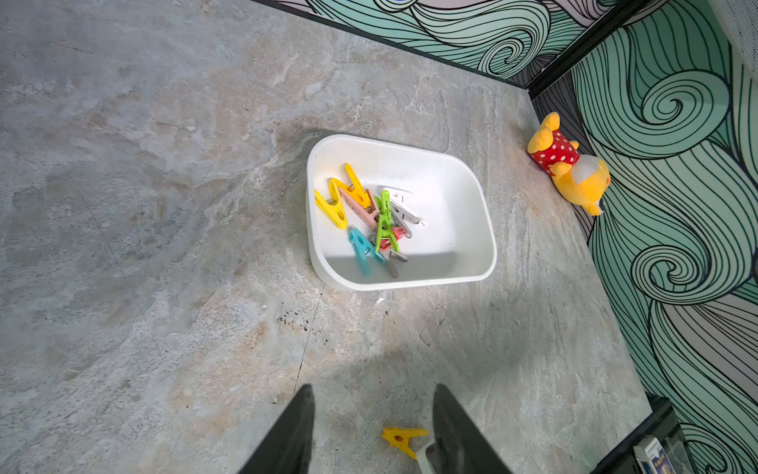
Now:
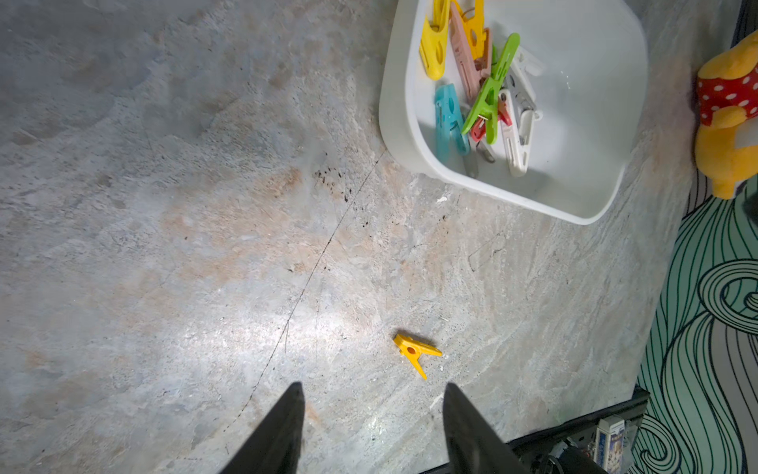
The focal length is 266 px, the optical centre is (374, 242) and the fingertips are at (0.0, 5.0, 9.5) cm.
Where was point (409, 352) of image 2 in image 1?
[397, 440]
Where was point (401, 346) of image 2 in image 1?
[389, 437]
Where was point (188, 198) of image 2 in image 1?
[186, 374]
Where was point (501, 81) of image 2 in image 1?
[389, 213]
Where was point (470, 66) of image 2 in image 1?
[364, 213]
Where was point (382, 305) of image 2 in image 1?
[360, 405]
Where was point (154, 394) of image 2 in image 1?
out of view
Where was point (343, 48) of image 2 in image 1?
[278, 235]
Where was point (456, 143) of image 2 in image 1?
[375, 259]
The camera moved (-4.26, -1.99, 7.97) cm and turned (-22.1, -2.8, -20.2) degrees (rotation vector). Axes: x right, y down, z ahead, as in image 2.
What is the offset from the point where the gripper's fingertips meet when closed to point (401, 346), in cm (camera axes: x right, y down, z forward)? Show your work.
In image 1: (389, 437)
Lens distortion: small, but non-square pixels can throw off triangulation
Depth by eye ≈ 24.6 cm
Right of the camera ≈ 2.6 cm
Down from the camera ≈ 9.0 cm
From the fingertips = (right, down, depth) - fingertips = (2.6, 9.0, 24.6) - (0.0, 5.0, 9.5) = (2.6, 4.0, 15.1) cm
Would the fingertips close on that exact spot? no
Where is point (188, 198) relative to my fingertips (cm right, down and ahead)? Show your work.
In image 1: (186, 374)
Lens distortion: small
Without the rotation = (186, 374) rotated by (22.1, 2.8, 20.2) degrees = (202, 200)
Shift in x = 202 - 188 = 14 px
Pixels from centre = 202 - 374 = -172 px
Depth = (focal length * move right - pixels from centre * move ahead) / shift = (266 * (-4.26) - (-172) * 7.97) / 14 = (-1133.16 - (-1370.84)) / 14 = 237.68 / 14 = 17.0 cm
Right of the camera ≈ -11.9 cm
Down from the camera ≈ -2.6 cm
From the fingertips = (right, down, depth) - fingertips = (-11.9, -2.6, 17.0) - (0.0, 5.0, 9.5) = (-11.9, -7.6, 7.5) cm
Would the fingertips close on that exact spot? no
